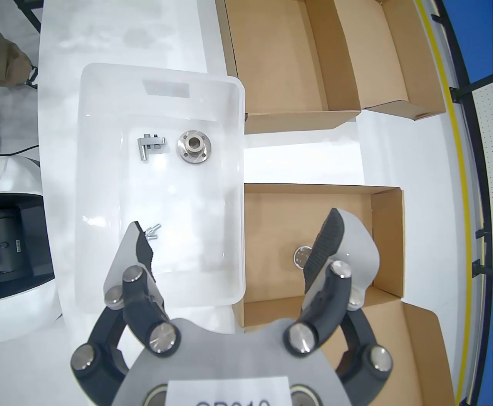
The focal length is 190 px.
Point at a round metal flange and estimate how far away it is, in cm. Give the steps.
Location: (194, 144)
Edges: (176, 146), (211, 146)
Apparent size = 211 − 176 = 35 px
Actual size ≈ 5.8 cm
Distance = focal length × actual size ÷ apparent size = 190 × 5.8 ÷ 35 = 31.5 cm
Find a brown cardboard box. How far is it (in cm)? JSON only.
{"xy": [285, 217], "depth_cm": 35.5}
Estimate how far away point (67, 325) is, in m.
0.274
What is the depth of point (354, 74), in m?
0.329
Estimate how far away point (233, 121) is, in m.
0.263
